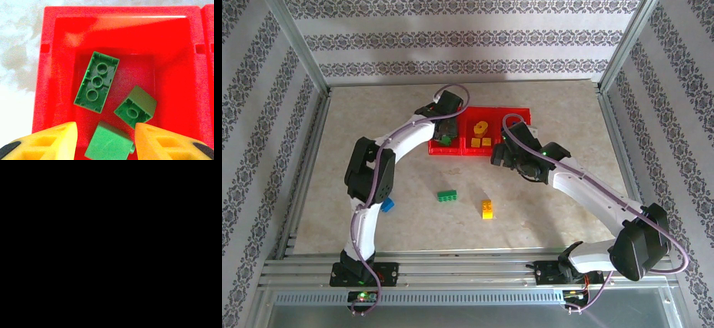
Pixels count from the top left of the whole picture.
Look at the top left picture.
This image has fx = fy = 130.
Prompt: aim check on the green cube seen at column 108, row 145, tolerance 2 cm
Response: no

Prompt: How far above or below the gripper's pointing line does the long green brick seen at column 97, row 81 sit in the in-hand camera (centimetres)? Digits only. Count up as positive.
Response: 0.6

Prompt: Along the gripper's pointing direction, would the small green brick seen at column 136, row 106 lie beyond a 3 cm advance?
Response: yes

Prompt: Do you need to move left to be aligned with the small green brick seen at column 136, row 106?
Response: no

